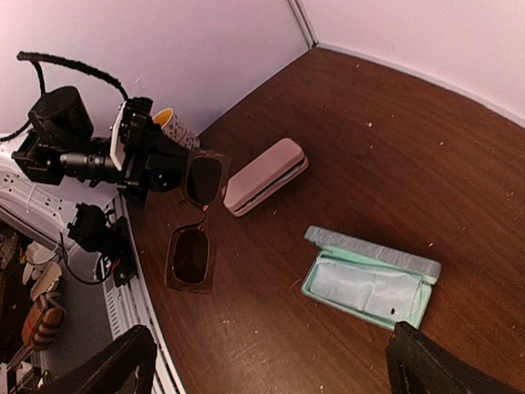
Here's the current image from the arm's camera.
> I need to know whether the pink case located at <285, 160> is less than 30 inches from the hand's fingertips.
yes
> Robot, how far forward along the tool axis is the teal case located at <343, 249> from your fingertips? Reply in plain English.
7.2 inches ahead.
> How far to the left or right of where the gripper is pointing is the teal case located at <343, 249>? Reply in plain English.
Around 3.2 inches to the right.
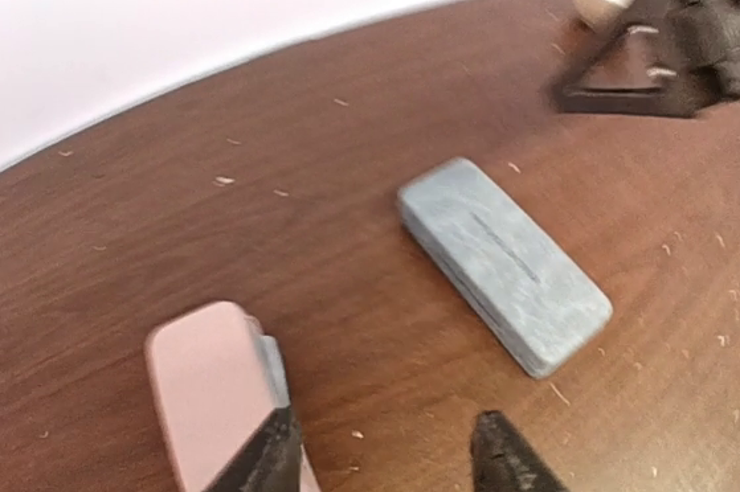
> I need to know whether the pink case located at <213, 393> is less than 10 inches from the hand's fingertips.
yes
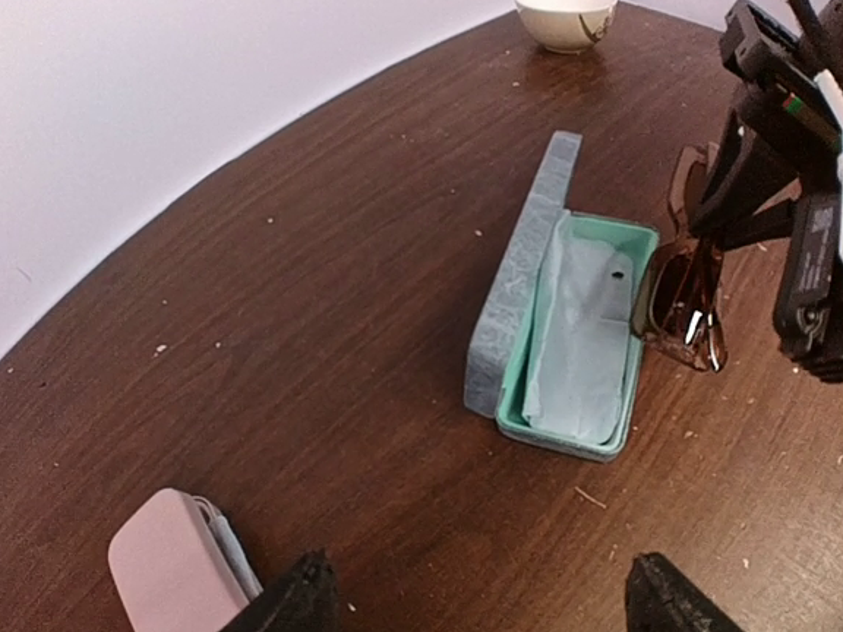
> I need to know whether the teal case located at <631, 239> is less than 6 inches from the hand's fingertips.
no
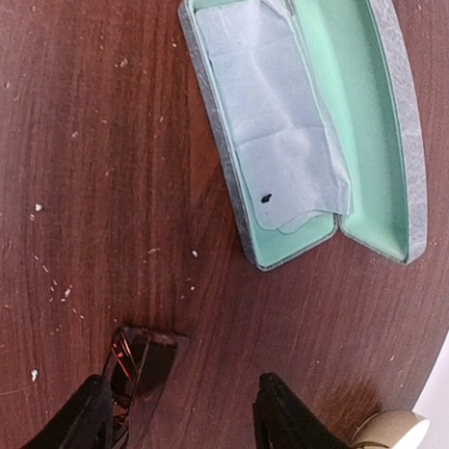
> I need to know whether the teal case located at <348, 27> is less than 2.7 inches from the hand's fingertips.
no
